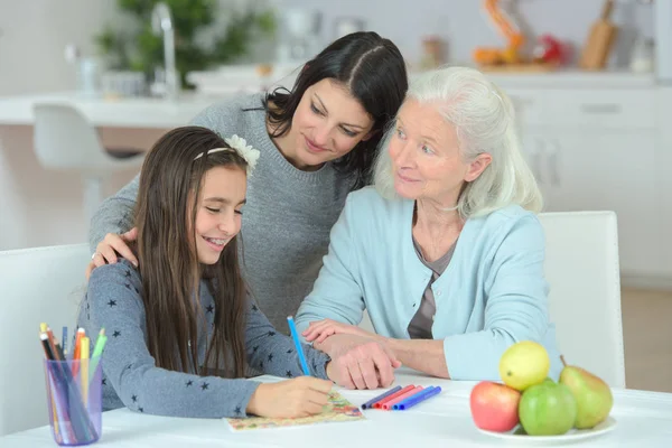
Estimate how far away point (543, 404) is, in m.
2.349
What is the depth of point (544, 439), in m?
2.382
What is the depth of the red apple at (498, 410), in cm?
238.5
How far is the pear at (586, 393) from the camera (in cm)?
239.4
